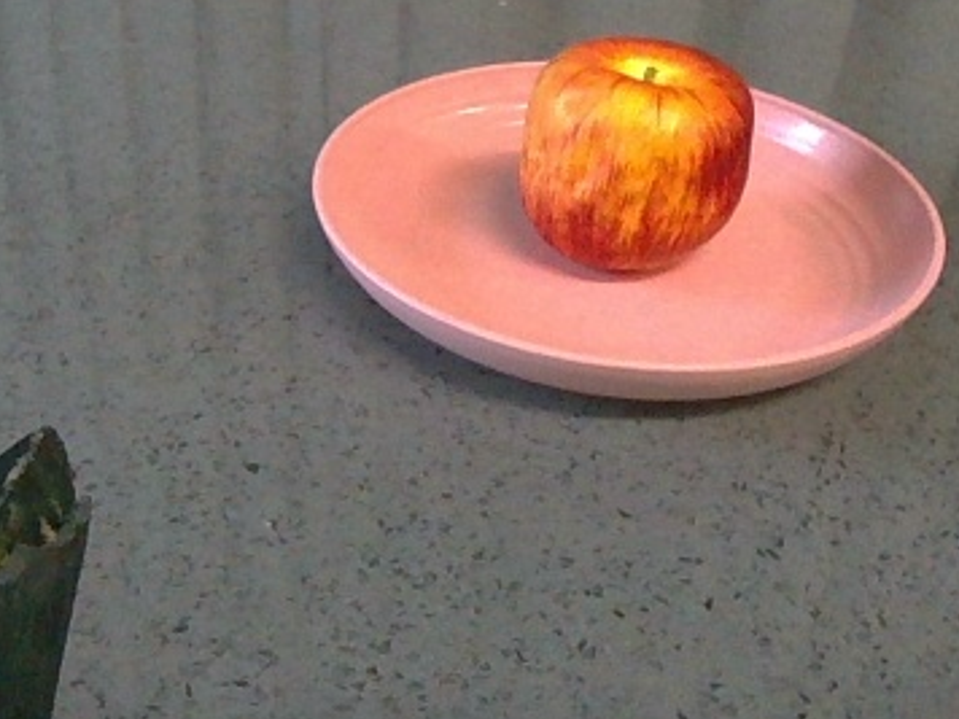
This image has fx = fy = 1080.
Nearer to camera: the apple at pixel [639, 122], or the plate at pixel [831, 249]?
The apple, I think.
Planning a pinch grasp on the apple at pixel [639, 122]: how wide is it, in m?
I'd say 0.065 m.
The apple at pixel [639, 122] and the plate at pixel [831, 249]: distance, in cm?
The distance is about 9.2 cm.
